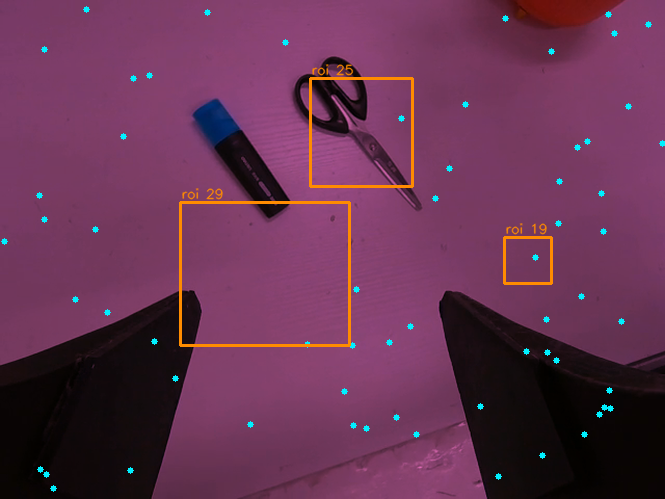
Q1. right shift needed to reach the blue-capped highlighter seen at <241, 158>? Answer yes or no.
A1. No

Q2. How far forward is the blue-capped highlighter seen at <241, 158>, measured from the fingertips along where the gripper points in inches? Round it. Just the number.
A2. 7

